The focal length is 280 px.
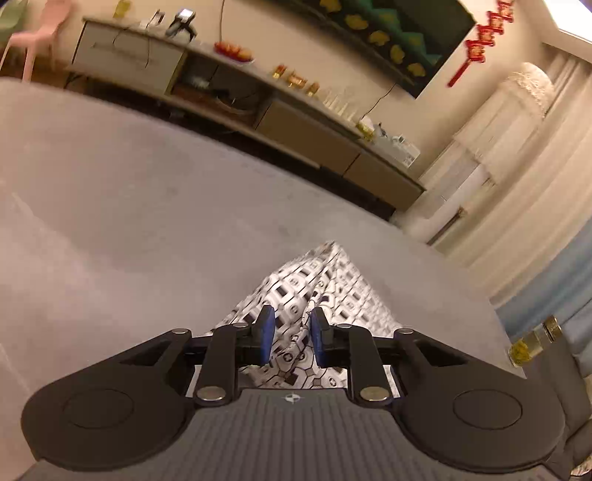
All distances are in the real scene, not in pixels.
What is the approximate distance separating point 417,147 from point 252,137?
1.23 metres

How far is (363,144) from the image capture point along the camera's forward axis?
4.705 feet

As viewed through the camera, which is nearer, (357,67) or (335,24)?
(335,24)

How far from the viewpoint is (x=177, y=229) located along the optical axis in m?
0.23

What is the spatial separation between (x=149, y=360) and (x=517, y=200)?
6.999 feet

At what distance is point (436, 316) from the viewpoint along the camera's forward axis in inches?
15.89

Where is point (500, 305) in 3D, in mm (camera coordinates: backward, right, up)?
(-1482, 1441, -383)

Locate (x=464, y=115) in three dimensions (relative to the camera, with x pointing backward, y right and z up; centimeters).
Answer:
(-160.8, 130.2, 100.4)

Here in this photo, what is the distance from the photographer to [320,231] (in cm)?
37.1

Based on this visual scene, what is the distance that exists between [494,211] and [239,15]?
2.05m

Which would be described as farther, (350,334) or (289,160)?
(289,160)

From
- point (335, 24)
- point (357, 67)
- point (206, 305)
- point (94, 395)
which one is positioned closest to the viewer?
point (94, 395)

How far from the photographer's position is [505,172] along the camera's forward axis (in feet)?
4.81

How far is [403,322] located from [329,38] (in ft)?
5.22

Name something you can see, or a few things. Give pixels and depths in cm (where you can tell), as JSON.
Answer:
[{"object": "bottle", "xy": [533, 342]}, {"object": "long low cabinet", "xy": [303, 125], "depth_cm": 130.4}]

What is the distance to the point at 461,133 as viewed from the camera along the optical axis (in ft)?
4.99

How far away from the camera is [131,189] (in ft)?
0.75

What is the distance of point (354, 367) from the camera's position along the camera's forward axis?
7.5 cm
